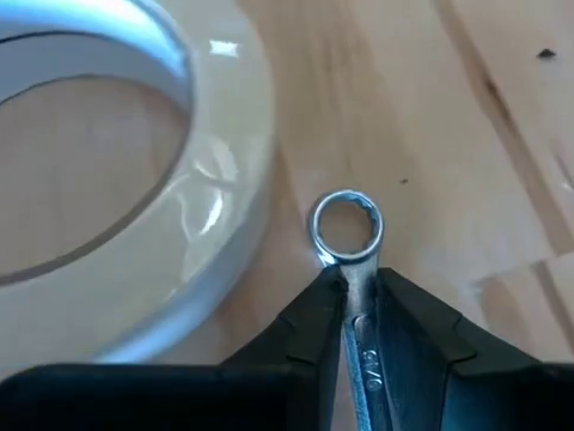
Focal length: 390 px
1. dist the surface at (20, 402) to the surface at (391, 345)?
Around 69 millimeters.
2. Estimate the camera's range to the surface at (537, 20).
Around 147 millimeters.
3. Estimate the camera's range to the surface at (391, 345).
Around 85 millimeters.
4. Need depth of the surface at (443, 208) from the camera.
Around 117 millimeters.
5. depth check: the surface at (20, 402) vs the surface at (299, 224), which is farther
The surface at (299, 224).
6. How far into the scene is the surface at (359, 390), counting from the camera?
Around 96 millimeters.
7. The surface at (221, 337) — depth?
Around 102 millimeters.
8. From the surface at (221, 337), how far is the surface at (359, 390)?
Around 38 millimeters.
